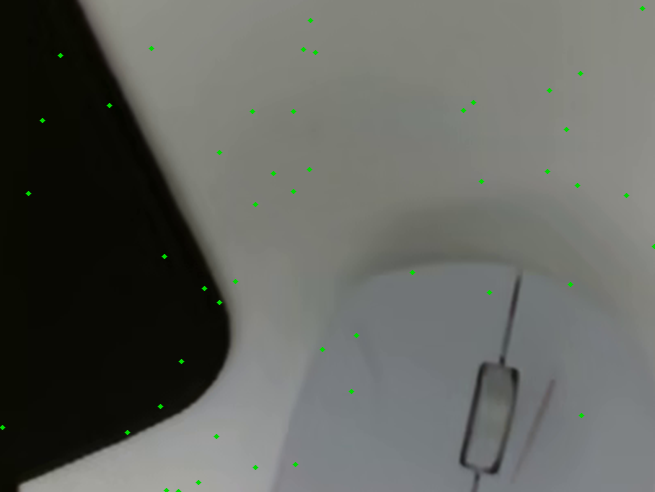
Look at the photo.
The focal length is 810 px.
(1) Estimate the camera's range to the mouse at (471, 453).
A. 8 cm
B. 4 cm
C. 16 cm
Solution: C
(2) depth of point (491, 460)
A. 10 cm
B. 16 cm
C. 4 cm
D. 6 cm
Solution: B
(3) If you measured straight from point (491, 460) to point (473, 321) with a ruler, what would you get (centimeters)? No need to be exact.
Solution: 3 cm.
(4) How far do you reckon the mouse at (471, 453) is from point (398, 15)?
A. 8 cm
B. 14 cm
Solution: A
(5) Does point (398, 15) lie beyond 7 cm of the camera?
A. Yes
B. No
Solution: A
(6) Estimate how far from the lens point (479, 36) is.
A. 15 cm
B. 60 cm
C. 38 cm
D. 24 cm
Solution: A
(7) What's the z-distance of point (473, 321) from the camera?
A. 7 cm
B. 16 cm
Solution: B
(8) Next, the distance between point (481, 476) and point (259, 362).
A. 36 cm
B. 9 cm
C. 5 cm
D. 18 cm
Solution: C
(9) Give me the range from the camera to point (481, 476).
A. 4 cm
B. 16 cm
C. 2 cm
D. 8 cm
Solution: B
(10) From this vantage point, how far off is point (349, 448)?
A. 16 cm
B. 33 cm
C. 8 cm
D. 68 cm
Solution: A
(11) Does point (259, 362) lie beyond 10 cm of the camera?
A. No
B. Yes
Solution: B
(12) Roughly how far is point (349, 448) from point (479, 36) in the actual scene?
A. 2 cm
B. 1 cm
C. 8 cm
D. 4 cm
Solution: C
